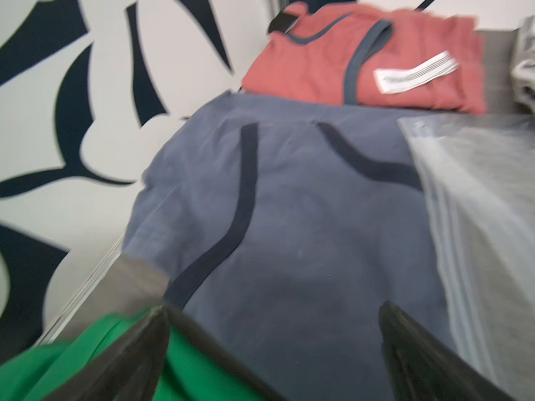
> Tell me how far the end effector's fingertips are from the green cloth at x=36, y=372. Report lengths in m.
0.180 m
